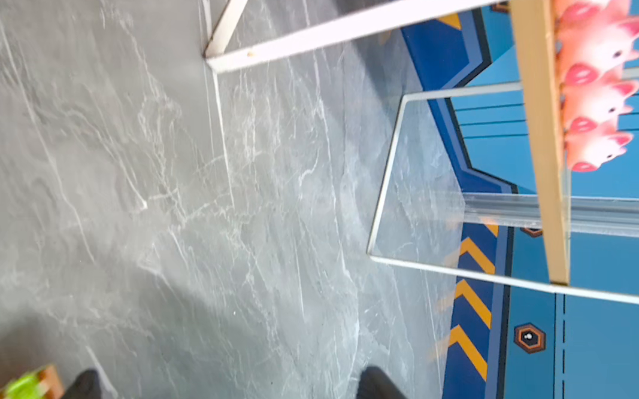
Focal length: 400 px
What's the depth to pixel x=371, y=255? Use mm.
I'd estimate 448 mm.

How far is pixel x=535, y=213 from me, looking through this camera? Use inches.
Depth: 33.7 in.

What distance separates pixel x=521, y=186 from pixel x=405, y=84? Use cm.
They're about 42.1 cm apart.

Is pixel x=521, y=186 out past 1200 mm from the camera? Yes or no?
No

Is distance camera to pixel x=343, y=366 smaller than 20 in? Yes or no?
Yes

